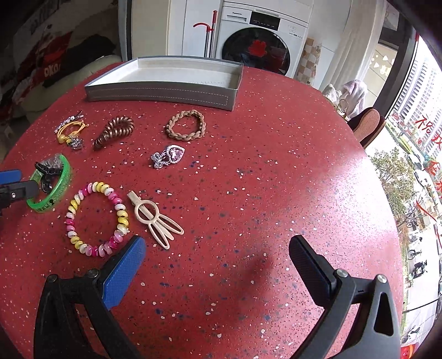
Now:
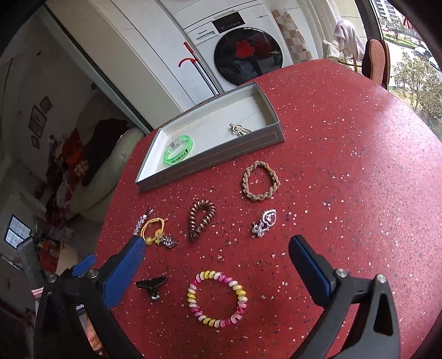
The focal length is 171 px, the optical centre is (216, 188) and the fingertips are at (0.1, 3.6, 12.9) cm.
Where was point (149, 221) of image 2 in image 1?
[73, 123]
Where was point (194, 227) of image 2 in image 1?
[104, 136]
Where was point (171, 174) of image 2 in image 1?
[116, 90]
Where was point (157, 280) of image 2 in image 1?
[53, 169]
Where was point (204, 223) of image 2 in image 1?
[113, 134]
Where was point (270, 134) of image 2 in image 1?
[222, 97]
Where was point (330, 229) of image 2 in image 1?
[232, 195]
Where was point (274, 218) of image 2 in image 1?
[179, 156]
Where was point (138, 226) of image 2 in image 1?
[62, 124]
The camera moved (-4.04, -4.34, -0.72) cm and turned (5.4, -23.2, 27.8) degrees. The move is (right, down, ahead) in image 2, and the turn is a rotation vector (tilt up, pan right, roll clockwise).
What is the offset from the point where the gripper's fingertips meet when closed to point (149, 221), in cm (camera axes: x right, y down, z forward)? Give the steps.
Same point in image 1: (73, 123)
Lens distortion: large, but it has little effect on this depth
With the camera's turn undone = (73, 123) rotated by (-5.4, 23.2, -27.8) degrees = (157, 195)
Disparity in y = 195 - 221 = -26 px
Pixels from centre = 195 - 188 = 7 px
Depth = (focal length * move down - pixels from centre * move ahead) / disparity = (171 * (-4.34) - 7 * (-0.72)) / (-26) = (-742.14 - (-5.04)) / (-26) = -737.1 / (-26) = 28.4 cm
Right of the camera ≈ -11.8 cm
Down from the camera ≈ 5.9 cm
Offset = (right, down, depth) - fingertips = (-11.8, 5.9, 28.4) - (0.1, 3.6, 12.9) = (-11.9, 2.3, 15.5) cm
Would the fingertips close on that exact spot? no
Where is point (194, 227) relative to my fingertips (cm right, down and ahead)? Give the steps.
Same point in image 1: (104, 136)
Lens distortion: large, but it has little effect on this depth
With the camera's turn undone = (104, 136) rotated by (-5.4, 23.2, -27.8) degrees = (179, 193)
Disparity in y = 193 - 227 = -34 px
Pixels from centre = 193 - 188 = 5 px
Depth = (focal length * move down - pixels from centre * move ahead) / disparity = (171 * (-4.34) - 5 * (-0.72)) / (-34) = (-742.14 - (-3.6)) / (-34) = -738.54 / (-34) = 21.7 cm
Right of the camera = (x - centre x) * depth / focal length = (194 - 216) * 21.7 / 171 = -2.8 cm
Down from the camera = (y - centre y) * depth / focal length = (227 - 188) * 21.7 / 171 = 4.9 cm
Offset = (right, down, depth) - fingertips = (-2.8, 4.9, 21.7) - (0.1, 3.6, 12.9) = (-2.9, 1.3, 8.8) cm
Would the fingertips close on that exact spot? no
